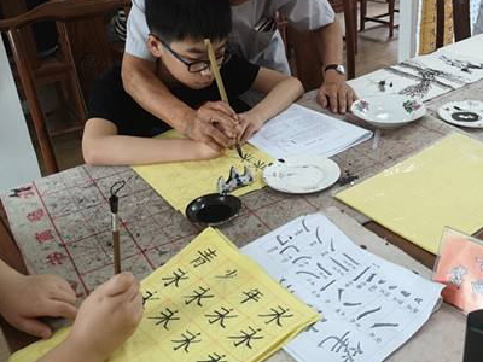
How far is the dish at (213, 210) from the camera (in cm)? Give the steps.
Edges: (185, 213), (242, 206)
Actual span ≈ 10.2 cm
Span in pixels = √((242 - 185)² + (213 - 206)²) = 57 px
Focal length ≈ 560 px
Distance from the camera = focal length · actual span / span in pixels = 560 · 10.2 / 57 = 100.2 cm
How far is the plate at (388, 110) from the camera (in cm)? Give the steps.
Edges: (350, 110), (426, 110)
Actual span ≈ 18.2 cm
Span in pixels = 426 - 350 = 76 px
Distance from the camera = focal length · actual span / span in pixels = 560 · 18.2 / 76 = 134.1 cm
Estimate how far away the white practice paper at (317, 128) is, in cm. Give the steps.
Edges: (247, 141), (372, 133)
Actual span ≈ 28.5 cm
Span in pixels = √((372 - 247)² + (141 - 133)²) = 125 px
Distance from the camera = focal length · actual span / span in pixels = 560 · 28.5 / 125 = 127.7 cm
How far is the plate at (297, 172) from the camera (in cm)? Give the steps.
Edges: (262, 173), (340, 173)
Actual span ≈ 15.2 cm
Span in pixels = 340 - 262 = 78 px
Distance from the camera = focal length · actual span / span in pixels = 560 · 15.2 / 78 = 109.1 cm
